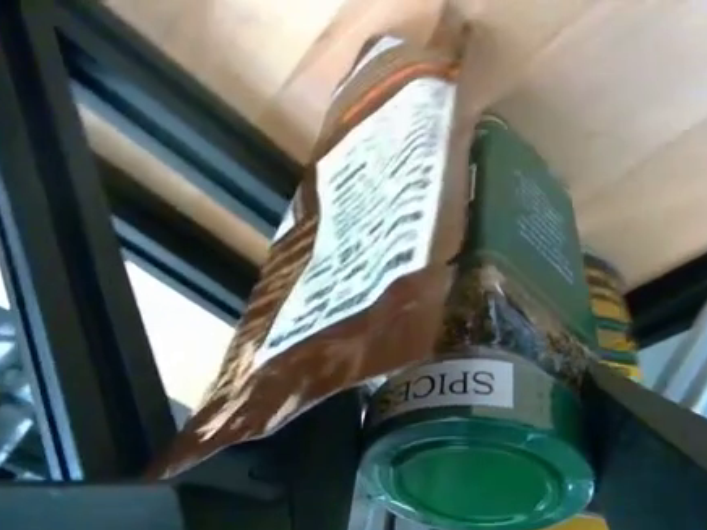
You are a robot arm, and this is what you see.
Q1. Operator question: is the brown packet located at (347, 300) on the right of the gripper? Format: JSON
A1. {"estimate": false}

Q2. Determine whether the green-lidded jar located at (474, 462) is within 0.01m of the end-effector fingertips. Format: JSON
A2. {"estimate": false}

